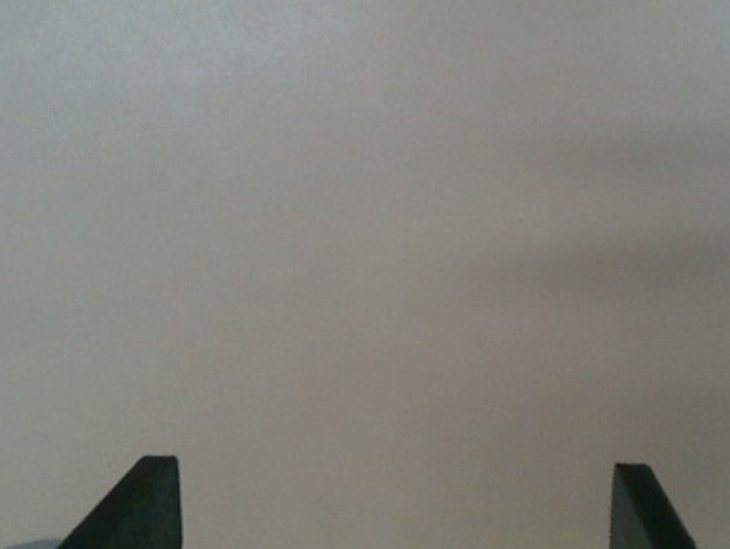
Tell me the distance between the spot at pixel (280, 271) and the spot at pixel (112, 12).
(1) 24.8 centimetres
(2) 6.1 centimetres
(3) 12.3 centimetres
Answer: 1
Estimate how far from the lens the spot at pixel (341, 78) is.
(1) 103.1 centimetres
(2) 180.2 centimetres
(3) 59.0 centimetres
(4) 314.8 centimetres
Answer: 3
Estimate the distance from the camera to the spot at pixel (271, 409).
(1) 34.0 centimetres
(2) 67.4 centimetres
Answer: 2
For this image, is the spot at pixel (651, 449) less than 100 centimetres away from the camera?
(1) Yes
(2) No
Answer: 1
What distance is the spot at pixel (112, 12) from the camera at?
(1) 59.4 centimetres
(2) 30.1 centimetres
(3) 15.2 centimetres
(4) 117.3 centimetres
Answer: 1
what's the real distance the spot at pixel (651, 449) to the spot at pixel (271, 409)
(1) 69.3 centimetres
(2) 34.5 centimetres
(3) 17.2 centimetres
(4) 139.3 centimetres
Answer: 2
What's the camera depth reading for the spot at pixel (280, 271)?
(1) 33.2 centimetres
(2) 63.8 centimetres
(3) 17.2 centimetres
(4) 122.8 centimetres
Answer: 2
